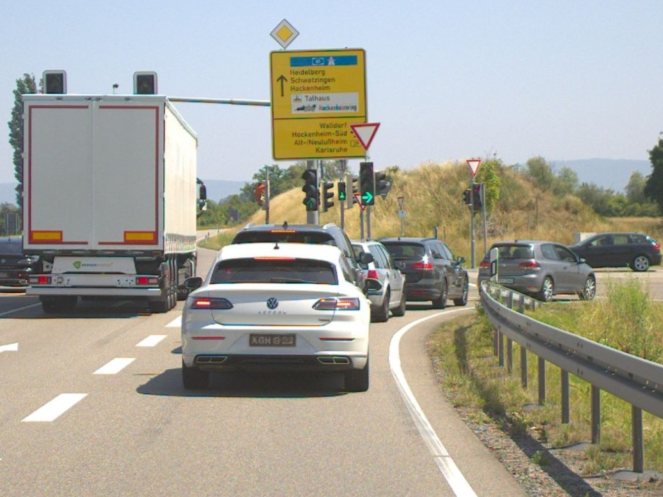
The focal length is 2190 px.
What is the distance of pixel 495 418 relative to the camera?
735 inches

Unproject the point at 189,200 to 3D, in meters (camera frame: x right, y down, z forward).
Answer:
(-2.55, -0.86, 39.22)

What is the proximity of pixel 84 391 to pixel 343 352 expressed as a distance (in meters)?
2.48

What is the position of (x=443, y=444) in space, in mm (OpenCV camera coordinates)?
(815, 1422, 15938)

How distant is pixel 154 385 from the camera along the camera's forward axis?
857 inches

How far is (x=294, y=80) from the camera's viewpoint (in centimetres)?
6017

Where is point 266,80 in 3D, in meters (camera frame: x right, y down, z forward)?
(-1.77, -4.57, 60.10)

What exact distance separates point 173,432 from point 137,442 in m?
0.75

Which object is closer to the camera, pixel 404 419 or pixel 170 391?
pixel 404 419

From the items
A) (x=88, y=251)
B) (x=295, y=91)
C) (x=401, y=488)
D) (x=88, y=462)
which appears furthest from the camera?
(x=295, y=91)

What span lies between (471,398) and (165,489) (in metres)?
7.87

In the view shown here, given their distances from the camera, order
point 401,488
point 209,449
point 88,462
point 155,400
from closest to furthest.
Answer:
point 401,488
point 88,462
point 209,449
point 155,400

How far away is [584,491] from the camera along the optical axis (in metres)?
13.4

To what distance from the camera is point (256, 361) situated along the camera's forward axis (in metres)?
20.5

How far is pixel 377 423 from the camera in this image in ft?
58.5

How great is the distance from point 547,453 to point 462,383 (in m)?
6.49

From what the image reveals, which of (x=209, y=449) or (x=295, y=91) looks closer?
(x=209, y=449)

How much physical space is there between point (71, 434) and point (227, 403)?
315cm

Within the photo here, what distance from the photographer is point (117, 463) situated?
14.5 m

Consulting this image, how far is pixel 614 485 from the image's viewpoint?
13.8m

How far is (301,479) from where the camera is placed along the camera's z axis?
1381cm

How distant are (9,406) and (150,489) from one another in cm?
630

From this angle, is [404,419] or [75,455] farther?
[404,419]
